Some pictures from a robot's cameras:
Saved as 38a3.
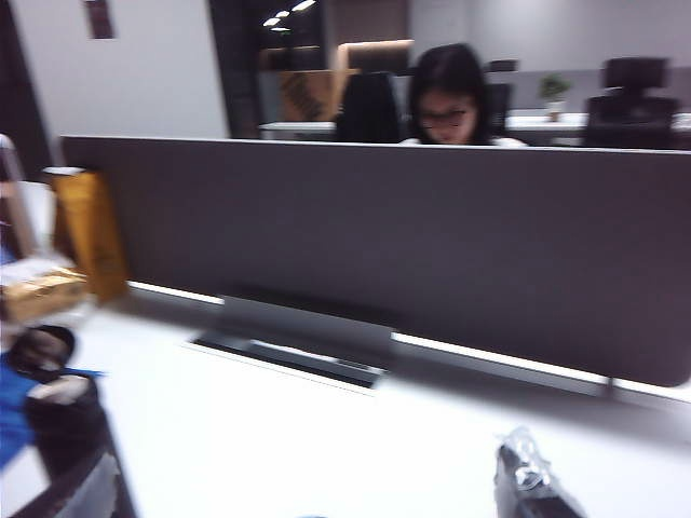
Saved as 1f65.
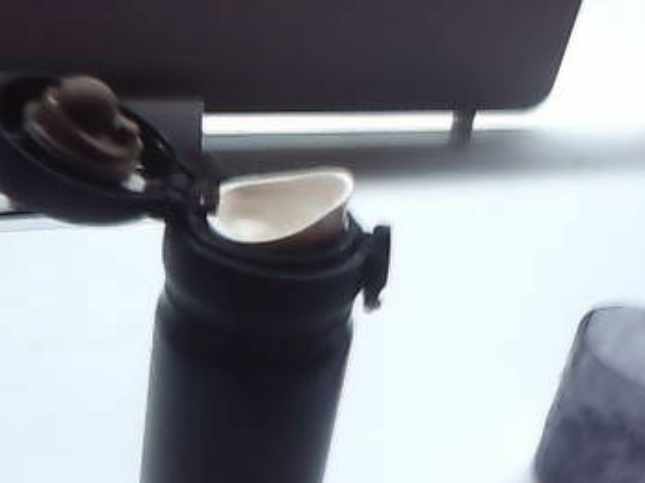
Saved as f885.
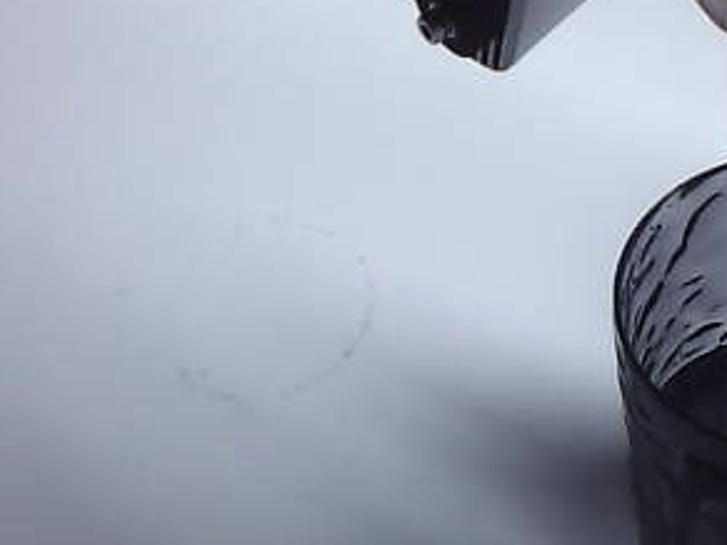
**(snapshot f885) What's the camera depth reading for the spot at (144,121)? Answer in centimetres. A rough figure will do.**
44 centimetres

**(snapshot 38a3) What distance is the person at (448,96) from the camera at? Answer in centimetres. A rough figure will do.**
121 centimetres

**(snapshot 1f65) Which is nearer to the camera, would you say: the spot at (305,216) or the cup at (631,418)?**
the spot at (305,216)

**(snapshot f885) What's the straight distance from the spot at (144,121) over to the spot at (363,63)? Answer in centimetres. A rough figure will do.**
8 centimetres

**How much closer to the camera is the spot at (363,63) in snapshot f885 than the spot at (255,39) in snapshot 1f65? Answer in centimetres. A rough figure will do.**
31 centimetres

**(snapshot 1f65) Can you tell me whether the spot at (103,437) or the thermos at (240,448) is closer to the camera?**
the thermos at (240,448)

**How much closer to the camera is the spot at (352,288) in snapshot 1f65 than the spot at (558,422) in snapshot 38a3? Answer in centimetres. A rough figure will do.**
41 centimetres

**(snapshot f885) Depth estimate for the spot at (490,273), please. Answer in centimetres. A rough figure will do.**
36 centimetres

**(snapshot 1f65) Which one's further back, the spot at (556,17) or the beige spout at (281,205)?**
the spot at (556,17)

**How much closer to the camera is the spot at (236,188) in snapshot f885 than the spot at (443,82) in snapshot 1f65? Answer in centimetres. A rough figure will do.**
44 centimetres

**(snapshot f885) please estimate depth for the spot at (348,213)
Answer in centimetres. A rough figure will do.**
39 centimetres

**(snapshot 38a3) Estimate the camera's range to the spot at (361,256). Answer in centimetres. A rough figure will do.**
81 centimetres

